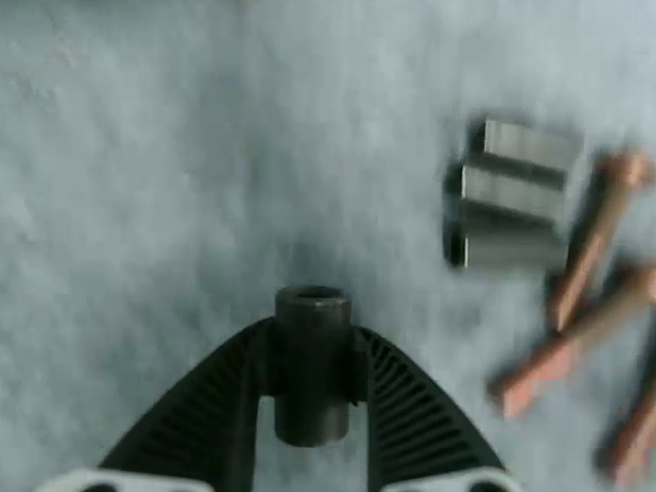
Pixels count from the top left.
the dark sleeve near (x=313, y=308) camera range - 0.111 metres
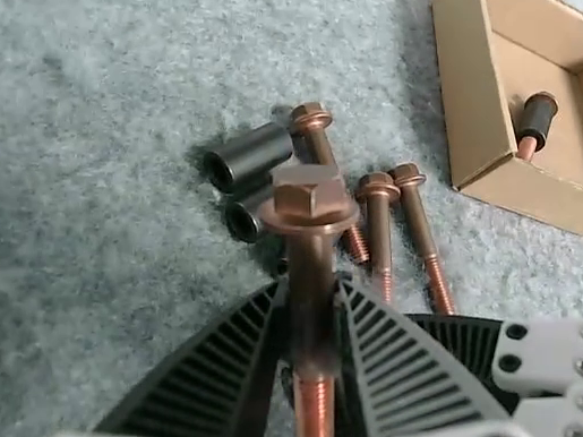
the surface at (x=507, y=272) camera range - 0.258 metres
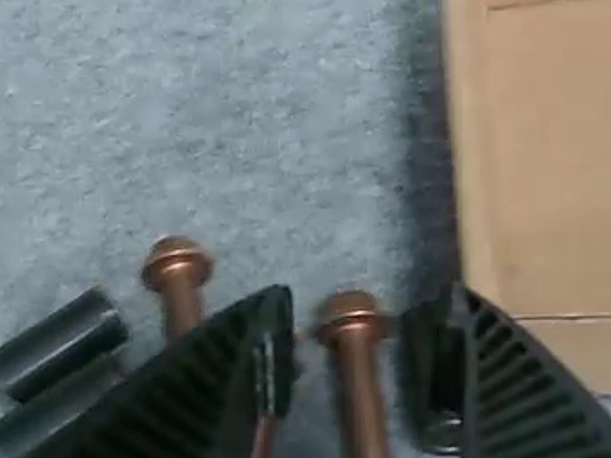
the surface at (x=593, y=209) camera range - 0.224 metres
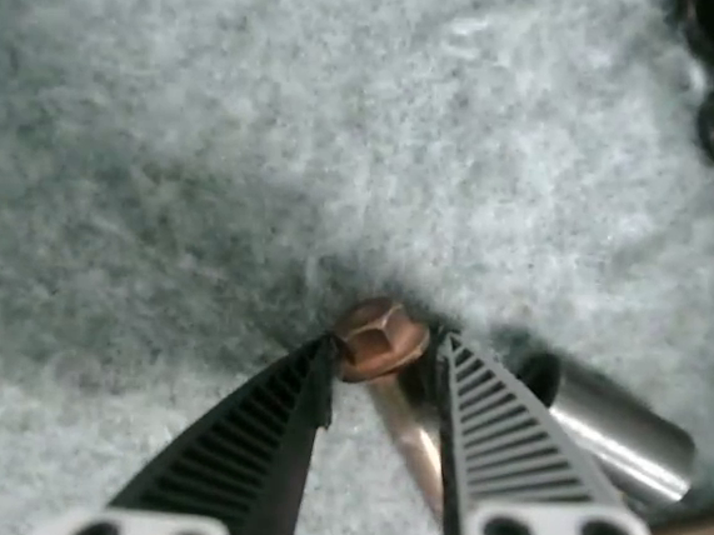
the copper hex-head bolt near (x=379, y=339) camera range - 0.123 metres
